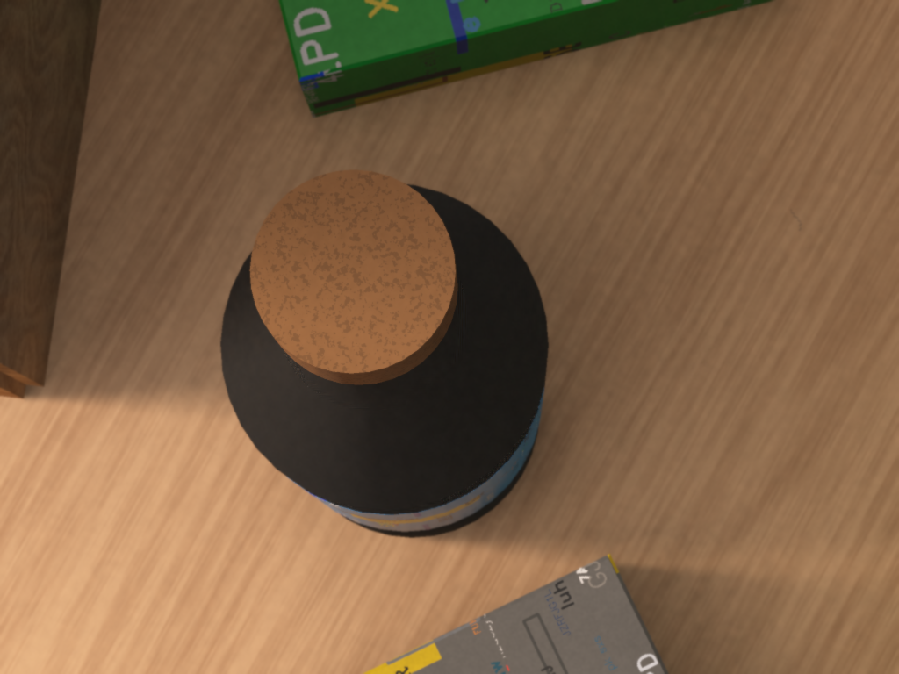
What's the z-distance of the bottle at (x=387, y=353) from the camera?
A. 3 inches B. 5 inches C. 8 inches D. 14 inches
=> D. 14 inches
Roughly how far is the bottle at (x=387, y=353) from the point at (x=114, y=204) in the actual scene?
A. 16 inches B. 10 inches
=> B. 10 inches
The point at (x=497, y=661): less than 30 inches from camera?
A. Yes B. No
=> A. Yes
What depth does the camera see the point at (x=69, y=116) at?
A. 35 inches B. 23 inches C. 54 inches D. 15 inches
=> B. 23 inches
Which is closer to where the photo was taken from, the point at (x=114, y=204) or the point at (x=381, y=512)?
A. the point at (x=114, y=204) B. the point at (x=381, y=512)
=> B. the point at (x=381, y=512)
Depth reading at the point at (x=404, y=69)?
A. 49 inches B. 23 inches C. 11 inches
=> B. 23 inches
